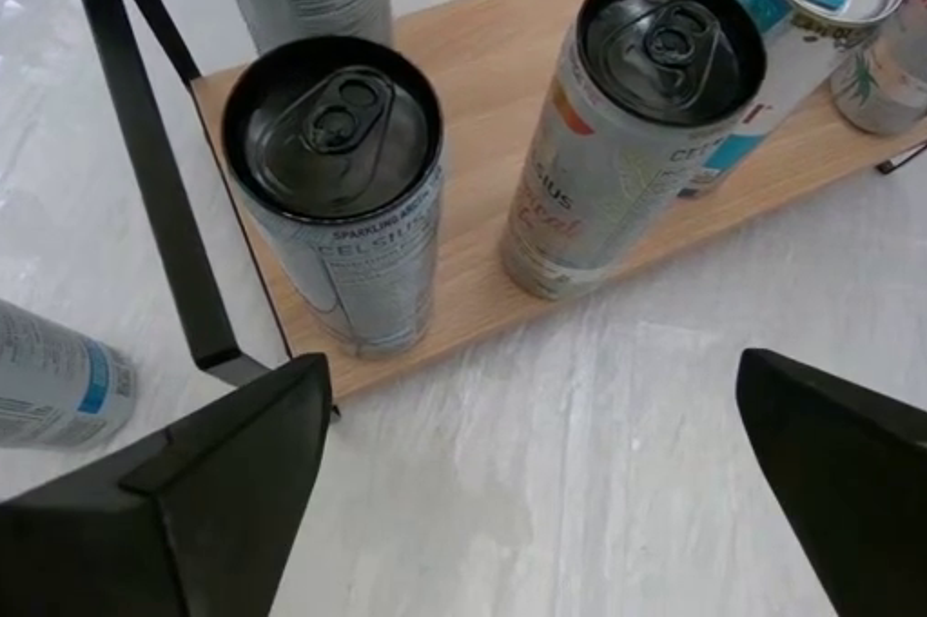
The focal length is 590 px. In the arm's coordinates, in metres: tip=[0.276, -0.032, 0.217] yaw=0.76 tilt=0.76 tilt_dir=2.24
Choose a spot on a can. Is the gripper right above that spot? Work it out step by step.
Can: pixel (11, 381)
Going straight down, the gripper lands at: (464, 488)
Error right in the image ~ -0.175 m
Error up in the image ~ 0.027 m
Image right, in the arm's axes = (cos(yaw), sin(yaw)) = (cos(0.76), sin(0.76)) = (0.725, 0.689)
Image up, in the arm's axes = (-sin(yaw), cos(yaw)) = (-0.689, 0.725)
Move = error right * image right + error up * image up = -0.175 * (0.725, 0.689) + 0.027 * (-0.689, 0.725) = (-0.145, -0.101) m
New position = tip + move = (0.276, -0.032) + (-0.145, -0.101) = (0.131, -0.133) m
Length of the move = sqrt((-0.145)**2 + (-0.101)**2) = 0.177 m
Lined up (within 0.02 m)? 0.177 >= 0.02, so no
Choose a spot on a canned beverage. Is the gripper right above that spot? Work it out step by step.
Canned beverage: pixel (664, 57)
Going straight down, the gripper lands at: (464, 488)
Error right in the image ~ 0.043 m
Error up in the image ~ 0.101 m
Image right, in the arm's axes = (cos(yaw), sin(yaw)) = (cos(0.76), sin(0.76)) = (0.725, 0.689)
Image up, in the arm's axes = (-sin(yaw), cos(yaw)) = (-0.689, 0.725)
Move = error right * image right + error up * image up = 0.043 * (0.725, 0.689) + 0.101 * (-0.689, 0.725) = (-0.038, 0.103) m
New position = tip + move = (0.276, -0.032) + (-0.038, 0.103) = (0.238, 0.071) m
Length of the move = sqrt((-0.038)**2 + 0.103**2) = 0.110 m
Lined up (within 0.02 m)? 0.110 >= 0.02, so no
